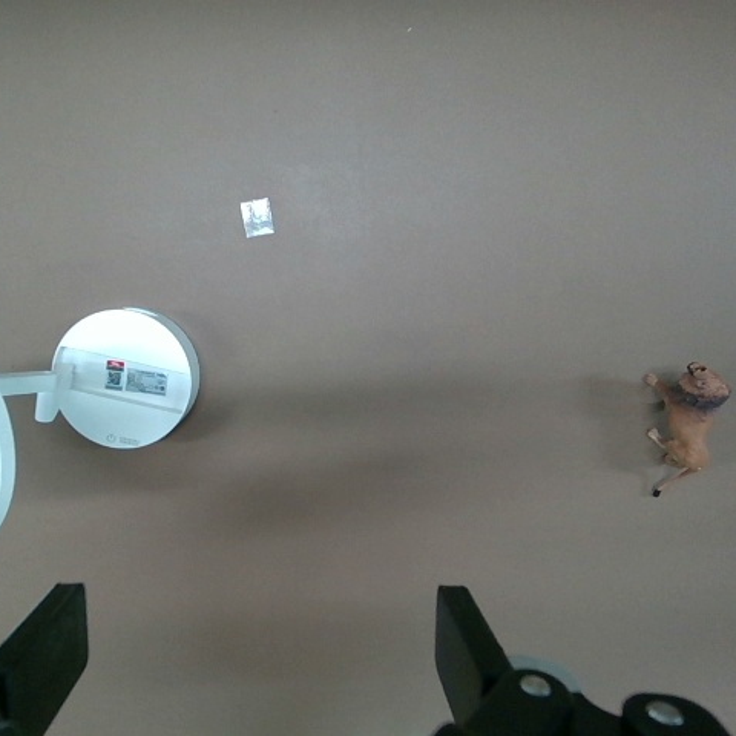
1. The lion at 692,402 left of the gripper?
no
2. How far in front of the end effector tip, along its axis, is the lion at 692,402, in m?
0.301
